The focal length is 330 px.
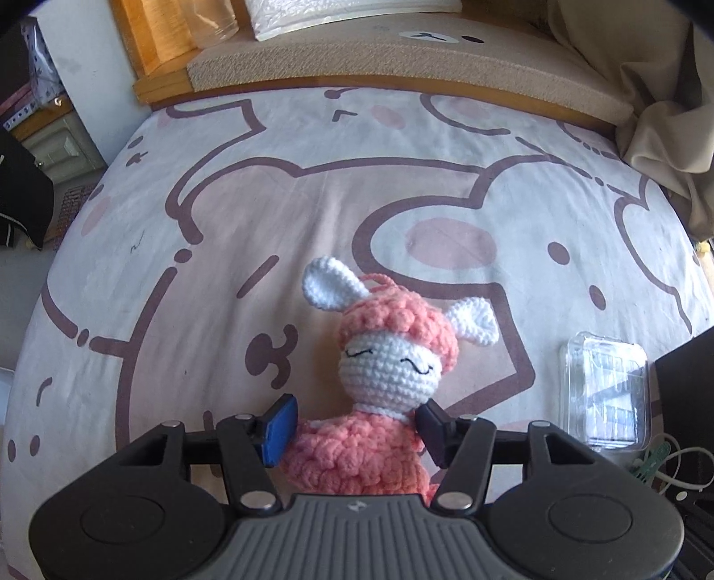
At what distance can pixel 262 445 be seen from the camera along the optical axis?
9.5 centimetres

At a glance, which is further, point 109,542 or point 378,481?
point 378,481

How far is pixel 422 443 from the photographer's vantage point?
0.412 feet

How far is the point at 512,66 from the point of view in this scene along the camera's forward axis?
0.248 m

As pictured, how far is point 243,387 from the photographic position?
0.555ft

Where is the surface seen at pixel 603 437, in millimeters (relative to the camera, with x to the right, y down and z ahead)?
(146, 66, 148)

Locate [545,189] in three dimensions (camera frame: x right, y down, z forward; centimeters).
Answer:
(16.5, -11.8, 23.9)

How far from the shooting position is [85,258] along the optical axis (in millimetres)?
213

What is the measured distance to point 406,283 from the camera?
194mm

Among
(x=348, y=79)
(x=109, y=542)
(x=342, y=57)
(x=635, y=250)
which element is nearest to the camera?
(x=109, y=542)

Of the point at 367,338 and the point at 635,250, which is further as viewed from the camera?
the point at 635,250

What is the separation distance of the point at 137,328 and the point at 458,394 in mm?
200

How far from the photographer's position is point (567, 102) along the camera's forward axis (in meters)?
0.271

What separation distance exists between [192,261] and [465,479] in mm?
208

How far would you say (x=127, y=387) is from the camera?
0.168 m

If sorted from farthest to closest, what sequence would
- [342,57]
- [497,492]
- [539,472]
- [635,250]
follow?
[342,57] → [635,250] → [497,492] → [539,472]

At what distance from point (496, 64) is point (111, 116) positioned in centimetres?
50.0

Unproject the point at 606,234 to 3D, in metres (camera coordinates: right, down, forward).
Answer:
(0.219, -0.080, 0.222)

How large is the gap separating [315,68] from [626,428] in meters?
0.417

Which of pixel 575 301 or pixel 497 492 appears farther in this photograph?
pixel 575 301

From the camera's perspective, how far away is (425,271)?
0.199m

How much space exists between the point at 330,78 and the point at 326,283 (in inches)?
11.34

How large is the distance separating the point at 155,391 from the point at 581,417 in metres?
0.251
